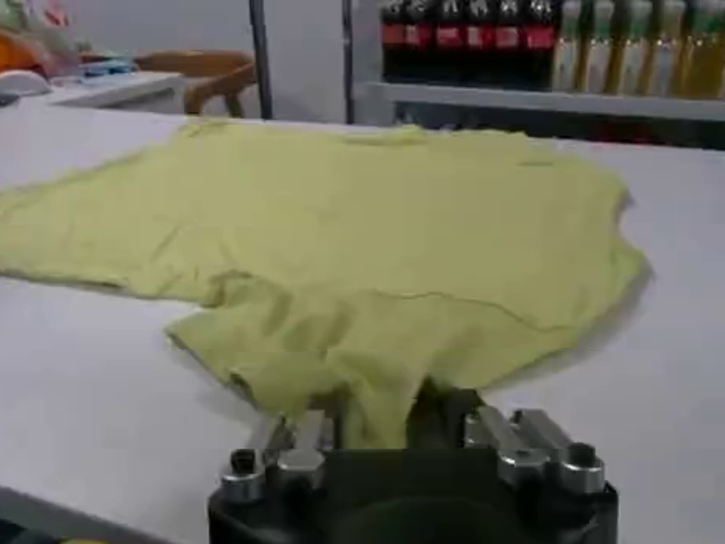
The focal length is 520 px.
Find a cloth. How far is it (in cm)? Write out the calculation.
Position in the image: (396, 257)
Edge pixels: (11, 275), (623, 295)
Size in the image = √((623 - 11)² + (295 - 275)²) = 612 px
Real size ≈ 36.1 cm
Distance from the camera = focal length · real size / size in the image = 520 · 36.1 / 612 = 30.7 cm
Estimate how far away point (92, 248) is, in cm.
33.3
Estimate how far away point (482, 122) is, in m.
1.377
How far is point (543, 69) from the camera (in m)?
1.228
